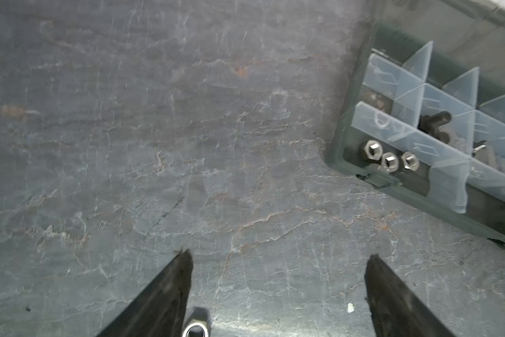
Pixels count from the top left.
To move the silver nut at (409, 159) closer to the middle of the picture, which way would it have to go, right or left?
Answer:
left
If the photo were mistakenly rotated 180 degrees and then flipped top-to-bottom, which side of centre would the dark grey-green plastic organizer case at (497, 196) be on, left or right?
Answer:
left
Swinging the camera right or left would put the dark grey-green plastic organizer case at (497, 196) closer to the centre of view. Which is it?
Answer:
right
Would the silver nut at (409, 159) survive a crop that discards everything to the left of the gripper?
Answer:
yes
